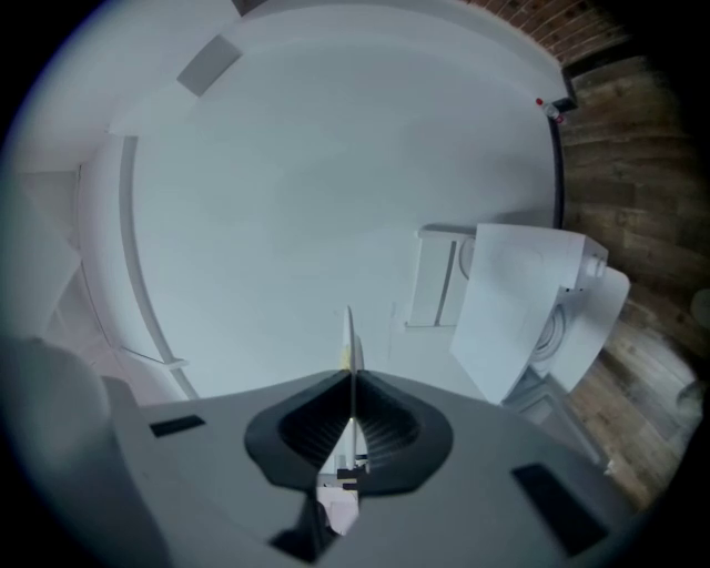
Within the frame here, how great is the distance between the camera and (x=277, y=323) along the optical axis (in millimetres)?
564

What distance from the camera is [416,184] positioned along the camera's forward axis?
422 millimetres

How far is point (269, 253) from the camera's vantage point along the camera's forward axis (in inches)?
18.94

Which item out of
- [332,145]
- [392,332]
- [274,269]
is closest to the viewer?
[332,145]

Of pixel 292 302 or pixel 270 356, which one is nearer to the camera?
pixel 292 302

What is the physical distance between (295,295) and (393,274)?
0.320 meters

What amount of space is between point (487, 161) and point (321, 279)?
0.670 meters

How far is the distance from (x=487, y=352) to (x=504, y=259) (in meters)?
0.246

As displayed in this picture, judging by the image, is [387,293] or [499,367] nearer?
[499,367]

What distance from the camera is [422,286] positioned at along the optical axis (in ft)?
1.666

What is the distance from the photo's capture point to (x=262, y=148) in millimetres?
373

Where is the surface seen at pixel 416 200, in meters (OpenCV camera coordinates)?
(0.175, -0.246, 0.437)

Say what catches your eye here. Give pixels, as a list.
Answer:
- plate (352, 338)
- microwave (516, 311)

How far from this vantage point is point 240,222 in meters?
0.444

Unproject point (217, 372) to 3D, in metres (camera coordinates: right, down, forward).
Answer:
(-0.703, 0.443, 0.659)

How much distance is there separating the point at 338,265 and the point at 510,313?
0.468m

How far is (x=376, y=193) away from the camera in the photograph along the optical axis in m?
0.432

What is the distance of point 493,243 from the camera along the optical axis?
0.349 meters
